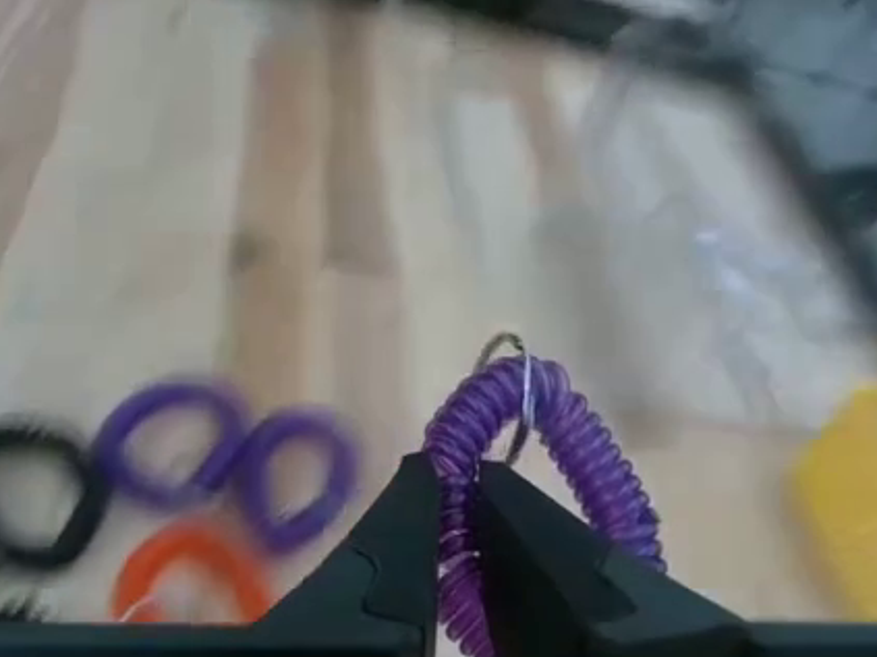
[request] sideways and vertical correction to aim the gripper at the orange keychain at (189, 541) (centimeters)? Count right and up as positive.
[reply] (-7.7, -7.5)
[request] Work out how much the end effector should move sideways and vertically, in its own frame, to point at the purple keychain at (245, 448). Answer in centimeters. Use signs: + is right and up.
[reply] (-6.4, -5.7)
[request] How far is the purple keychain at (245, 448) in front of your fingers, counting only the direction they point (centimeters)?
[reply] 12.3
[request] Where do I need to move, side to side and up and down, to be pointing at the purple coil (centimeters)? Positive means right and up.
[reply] (+0.5, +1.1)
